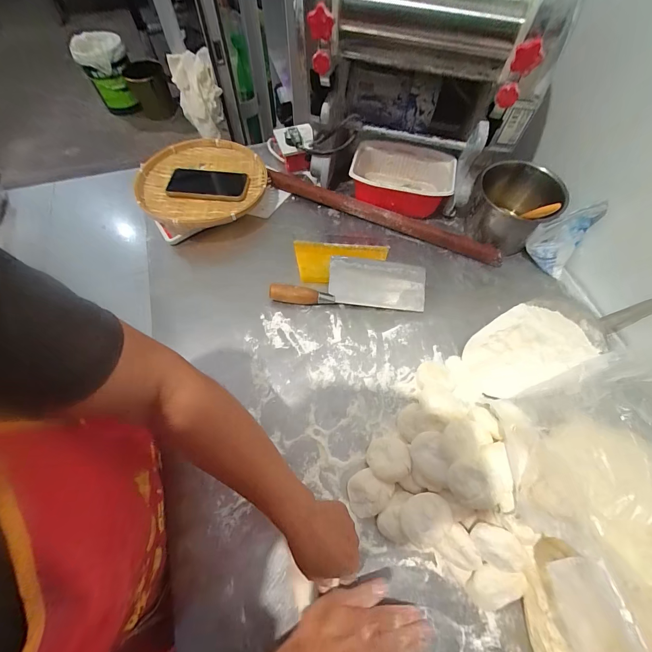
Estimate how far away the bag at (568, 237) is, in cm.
56.9
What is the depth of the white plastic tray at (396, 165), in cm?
66.4
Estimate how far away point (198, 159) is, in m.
0.639
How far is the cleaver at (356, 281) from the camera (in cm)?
58.2
